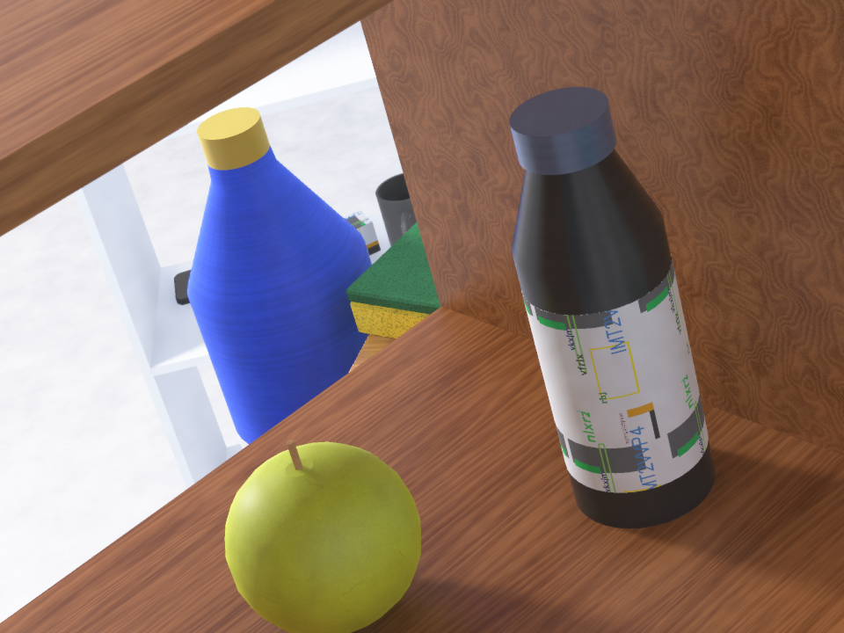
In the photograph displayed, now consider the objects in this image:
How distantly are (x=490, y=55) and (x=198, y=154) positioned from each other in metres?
2.861

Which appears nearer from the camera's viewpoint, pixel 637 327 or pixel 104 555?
pixel 637 327

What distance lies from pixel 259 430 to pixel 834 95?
0.446 meters

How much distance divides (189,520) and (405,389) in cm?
9.6

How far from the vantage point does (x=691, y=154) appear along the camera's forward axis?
2.040 ft

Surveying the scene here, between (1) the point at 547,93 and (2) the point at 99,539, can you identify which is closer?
(1) the point at 547,93

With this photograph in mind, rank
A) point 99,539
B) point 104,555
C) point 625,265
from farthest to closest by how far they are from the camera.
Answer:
point 99,539 → point 104,555 → point 625,265

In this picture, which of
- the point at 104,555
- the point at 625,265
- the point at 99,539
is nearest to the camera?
the point at 625,265

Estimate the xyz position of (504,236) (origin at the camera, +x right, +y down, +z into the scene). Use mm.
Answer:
(30, -29, 725)

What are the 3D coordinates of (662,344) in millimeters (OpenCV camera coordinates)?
(74, 9, 608)

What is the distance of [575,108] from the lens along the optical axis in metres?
0.585

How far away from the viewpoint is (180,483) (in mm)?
2647

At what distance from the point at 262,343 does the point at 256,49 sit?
0.542 metres

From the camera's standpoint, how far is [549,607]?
0.618 m

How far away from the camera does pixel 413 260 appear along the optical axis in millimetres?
899

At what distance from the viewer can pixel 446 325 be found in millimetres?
771

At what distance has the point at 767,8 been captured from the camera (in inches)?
22.18

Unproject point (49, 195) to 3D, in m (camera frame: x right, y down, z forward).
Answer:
(-0.066, -0.022, 0.352)

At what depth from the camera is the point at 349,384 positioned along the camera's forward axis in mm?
753

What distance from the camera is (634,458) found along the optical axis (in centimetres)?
62.4

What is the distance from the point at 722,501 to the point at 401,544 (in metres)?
0.109

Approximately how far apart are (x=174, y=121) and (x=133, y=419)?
2478 mm

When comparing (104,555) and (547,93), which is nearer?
(547,93)
